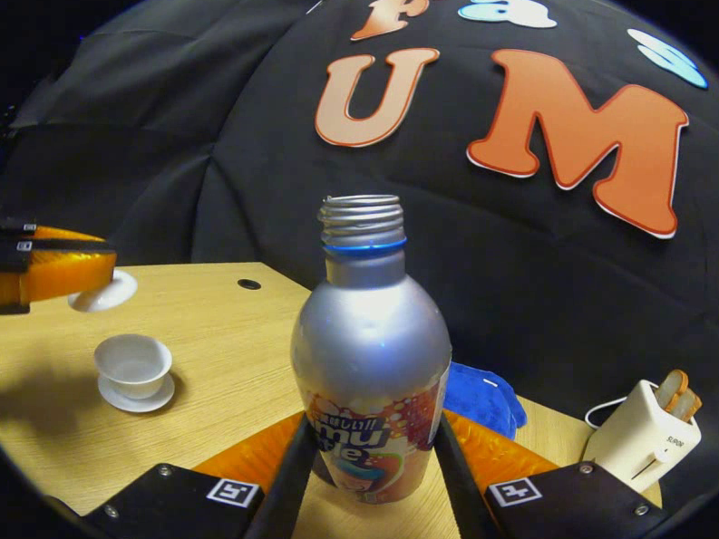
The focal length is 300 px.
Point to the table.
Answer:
(225, 356)

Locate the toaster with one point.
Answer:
[643, 433]

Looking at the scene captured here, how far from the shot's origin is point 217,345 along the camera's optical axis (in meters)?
0.333

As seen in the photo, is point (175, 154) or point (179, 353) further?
point (175, 154)

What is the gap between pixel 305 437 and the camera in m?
0.108

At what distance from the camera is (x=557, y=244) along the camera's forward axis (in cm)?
32.6

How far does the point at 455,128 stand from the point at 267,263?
0.536 m

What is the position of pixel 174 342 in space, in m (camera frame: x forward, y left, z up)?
(0.307, 0.240, -0.101)

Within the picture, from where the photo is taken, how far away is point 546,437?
0.273 meters

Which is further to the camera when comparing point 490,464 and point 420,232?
point 420,232

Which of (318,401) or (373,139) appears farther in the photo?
(373,139)

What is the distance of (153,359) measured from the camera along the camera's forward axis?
0.214m

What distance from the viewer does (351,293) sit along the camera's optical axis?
0.283 feet

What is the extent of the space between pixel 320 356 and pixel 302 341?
0.033 feet

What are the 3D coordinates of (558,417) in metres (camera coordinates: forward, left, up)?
(0.323, -0.316, -0.261)

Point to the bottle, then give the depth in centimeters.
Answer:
(370, 356), 7.9 centimeters

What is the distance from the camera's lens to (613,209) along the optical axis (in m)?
0.262

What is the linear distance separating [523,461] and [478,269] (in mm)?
356

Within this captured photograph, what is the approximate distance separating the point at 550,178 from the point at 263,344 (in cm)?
47.2

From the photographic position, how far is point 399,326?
0.083m

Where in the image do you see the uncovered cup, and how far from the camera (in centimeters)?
[132,363], 20.8 centimeters
